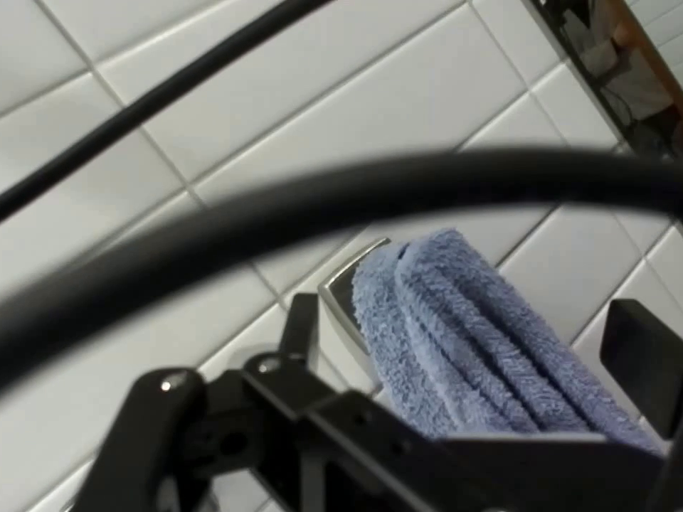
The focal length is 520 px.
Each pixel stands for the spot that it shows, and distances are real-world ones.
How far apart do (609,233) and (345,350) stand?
22.6 centimetres

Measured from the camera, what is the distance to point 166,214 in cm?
27.6

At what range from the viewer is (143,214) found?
0.273 m

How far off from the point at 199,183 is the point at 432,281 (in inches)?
5.38

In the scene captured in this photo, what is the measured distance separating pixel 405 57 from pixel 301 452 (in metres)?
0.299

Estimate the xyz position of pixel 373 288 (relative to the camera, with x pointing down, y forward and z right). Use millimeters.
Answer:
(16, 258, 16)

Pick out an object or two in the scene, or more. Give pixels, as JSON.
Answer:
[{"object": "black cable", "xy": [367, 196]}, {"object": "hook plate", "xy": [343, 284]}]

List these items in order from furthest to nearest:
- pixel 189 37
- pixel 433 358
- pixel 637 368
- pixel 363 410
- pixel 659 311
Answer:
1. pixel 659 311
2. pixel 189 37
3. pixel 433 358
4. pixel 637 368
5. pixel 363 410

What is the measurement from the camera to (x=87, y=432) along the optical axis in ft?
0.818

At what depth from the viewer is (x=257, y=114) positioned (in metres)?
0.301

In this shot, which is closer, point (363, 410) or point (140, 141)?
point (363, 410)

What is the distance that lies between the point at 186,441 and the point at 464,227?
0.269 meters

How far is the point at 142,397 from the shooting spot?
0.102 m

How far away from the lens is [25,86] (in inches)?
10.38

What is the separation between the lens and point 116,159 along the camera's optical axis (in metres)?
0.272

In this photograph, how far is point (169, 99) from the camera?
284mm

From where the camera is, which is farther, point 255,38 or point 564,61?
point 564,61

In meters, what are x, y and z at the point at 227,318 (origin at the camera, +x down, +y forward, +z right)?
(0.033, 0.283, -0.061)
